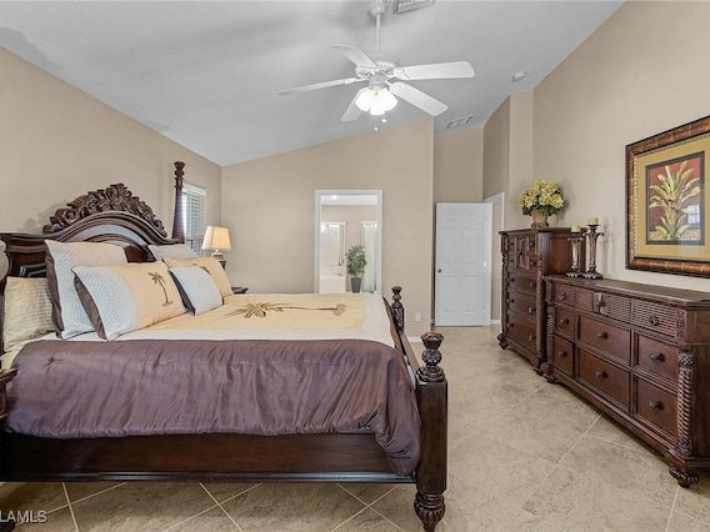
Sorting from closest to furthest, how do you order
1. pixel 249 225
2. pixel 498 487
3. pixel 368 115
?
pixel 498 487, pixel 368 115, pixel 249 225

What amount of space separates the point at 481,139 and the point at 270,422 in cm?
625

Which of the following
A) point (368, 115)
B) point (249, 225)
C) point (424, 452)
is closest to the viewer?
point (424, 452)

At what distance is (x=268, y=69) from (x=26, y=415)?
279 centimetres

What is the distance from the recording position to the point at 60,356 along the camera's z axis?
6.09 feet

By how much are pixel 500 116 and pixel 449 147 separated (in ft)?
3.76

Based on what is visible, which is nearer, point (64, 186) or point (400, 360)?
point (400, 360)

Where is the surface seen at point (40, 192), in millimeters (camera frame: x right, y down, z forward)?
(-2086, -486, 2584)

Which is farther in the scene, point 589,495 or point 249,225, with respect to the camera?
point 249,225

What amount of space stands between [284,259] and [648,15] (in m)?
4.72

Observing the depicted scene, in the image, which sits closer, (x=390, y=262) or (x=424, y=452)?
(x=424, y=452)

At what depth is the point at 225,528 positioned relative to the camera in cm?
181

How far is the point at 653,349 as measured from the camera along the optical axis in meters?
2.44

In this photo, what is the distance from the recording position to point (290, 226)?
18.5ft

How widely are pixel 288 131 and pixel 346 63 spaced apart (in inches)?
65.9

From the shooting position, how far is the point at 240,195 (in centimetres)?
563

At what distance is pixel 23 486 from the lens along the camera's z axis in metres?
2.11

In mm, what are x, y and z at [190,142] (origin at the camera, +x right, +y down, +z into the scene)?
(-1884, -1414, 4438)

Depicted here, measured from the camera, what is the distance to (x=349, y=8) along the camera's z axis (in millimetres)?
2591

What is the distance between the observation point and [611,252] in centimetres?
362

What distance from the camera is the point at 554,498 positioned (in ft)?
6.60

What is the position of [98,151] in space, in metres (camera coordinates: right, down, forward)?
(-2.07, -0.92, 3.13)

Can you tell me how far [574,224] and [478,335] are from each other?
219 cm
